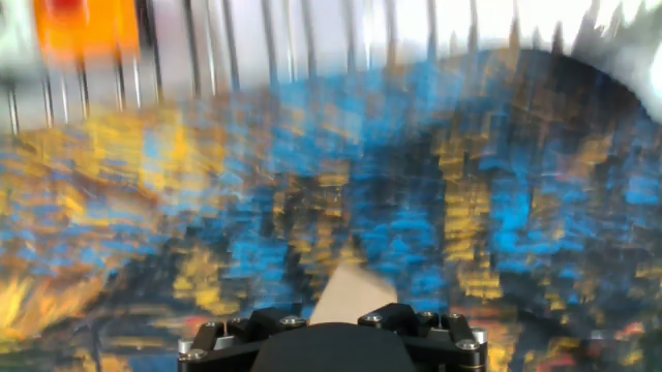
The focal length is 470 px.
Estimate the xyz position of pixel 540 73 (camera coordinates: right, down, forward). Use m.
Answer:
(0.200, -0.116, 0.458)

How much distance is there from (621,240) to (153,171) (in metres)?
0.470

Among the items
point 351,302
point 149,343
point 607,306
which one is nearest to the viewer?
point 351,302

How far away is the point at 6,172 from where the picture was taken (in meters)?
0.495

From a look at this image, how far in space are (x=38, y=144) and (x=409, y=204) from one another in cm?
39.2

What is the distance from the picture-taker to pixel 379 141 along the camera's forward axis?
0.469m

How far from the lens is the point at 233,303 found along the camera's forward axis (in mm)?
477

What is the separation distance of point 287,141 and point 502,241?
0.236 metres

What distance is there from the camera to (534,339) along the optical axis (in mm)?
457

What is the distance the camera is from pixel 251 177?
47.8cm

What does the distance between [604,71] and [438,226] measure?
0.218 metres

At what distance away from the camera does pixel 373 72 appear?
0.470 meters

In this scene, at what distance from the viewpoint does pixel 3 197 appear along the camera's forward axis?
49.5 centimetres

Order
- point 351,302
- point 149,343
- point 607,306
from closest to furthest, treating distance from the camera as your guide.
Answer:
1. point 351,302
2. point 607,306
3. point 149,343

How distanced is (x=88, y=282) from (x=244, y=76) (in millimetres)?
268

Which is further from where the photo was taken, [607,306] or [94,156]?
[94,156]

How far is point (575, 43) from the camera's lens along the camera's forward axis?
0.456 meters

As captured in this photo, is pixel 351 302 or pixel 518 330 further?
pixel 518 330

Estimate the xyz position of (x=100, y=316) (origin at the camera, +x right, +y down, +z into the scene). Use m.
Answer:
(-0.243, 0.129, 0.486)

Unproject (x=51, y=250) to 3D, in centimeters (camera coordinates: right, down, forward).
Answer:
(-29.7, 6.1, 49.0)

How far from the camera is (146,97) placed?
1.598ft

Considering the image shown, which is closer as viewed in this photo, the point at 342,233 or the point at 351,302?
the point at 351,302

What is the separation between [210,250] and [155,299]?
0.249 ft
